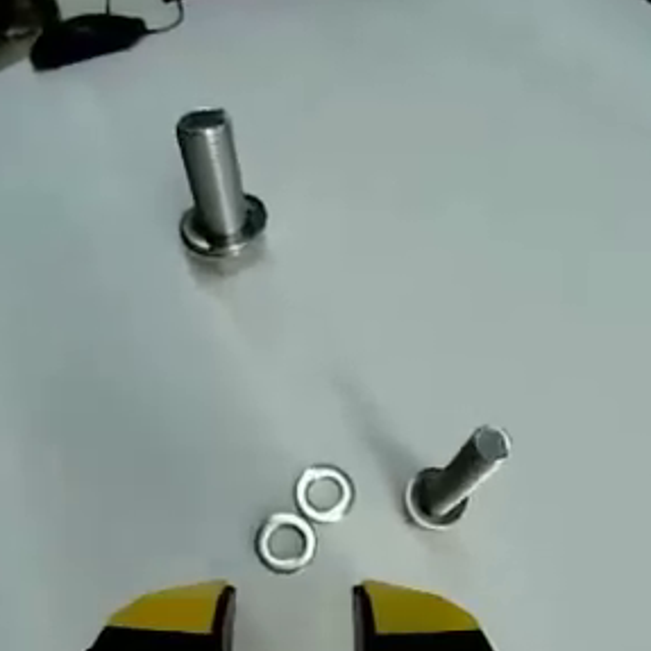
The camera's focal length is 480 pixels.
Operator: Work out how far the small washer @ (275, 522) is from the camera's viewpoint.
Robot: 0.146 m.
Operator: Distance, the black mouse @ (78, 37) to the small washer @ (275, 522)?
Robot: 0.416 m.
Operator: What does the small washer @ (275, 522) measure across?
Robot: 0.019 m.
